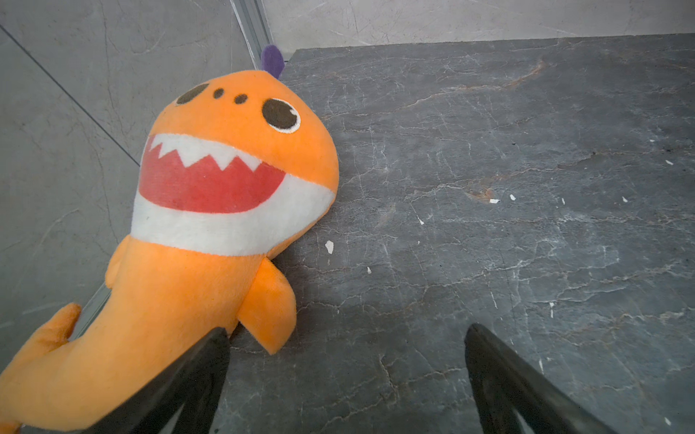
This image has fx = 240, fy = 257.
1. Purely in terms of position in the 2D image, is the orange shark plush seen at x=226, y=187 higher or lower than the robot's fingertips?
higher
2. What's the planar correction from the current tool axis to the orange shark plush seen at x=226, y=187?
left by 58 mm, up by 42 mm
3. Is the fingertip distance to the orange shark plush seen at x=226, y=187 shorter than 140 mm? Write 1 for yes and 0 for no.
1
